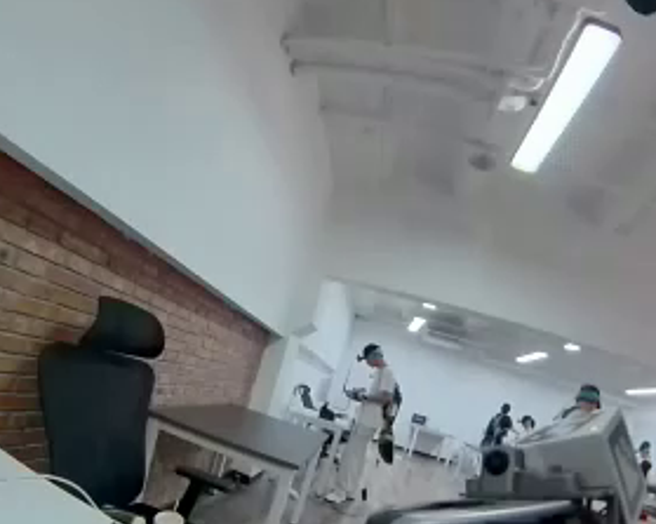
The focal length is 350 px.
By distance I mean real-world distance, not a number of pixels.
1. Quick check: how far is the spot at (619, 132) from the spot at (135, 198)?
The straight-line distance between the spot at (619, 132) and the spot at (135, 198) is 2.94 metres.
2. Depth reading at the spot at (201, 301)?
Relative to the camera, the spot at (201, 301) sits at a depth of 1.91 metres.
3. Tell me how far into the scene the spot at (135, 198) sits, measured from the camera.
The distance between the lens and the spot at (135, 198) is 1.12 metres.
